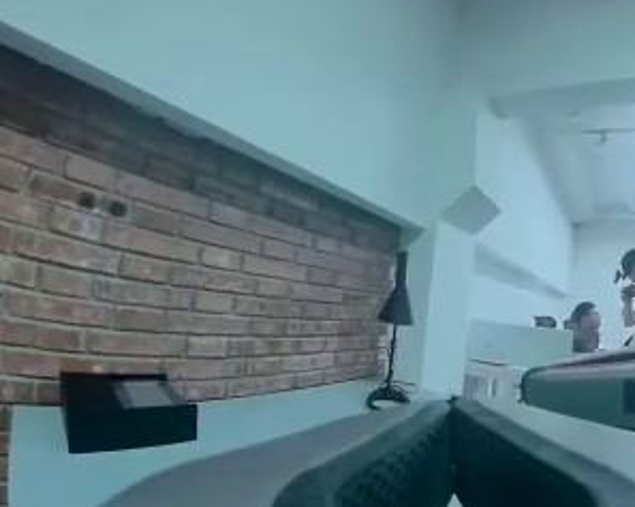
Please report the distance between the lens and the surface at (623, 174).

277.9 cm

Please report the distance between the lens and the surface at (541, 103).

121.7 cm

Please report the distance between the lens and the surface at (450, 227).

138.5 cm

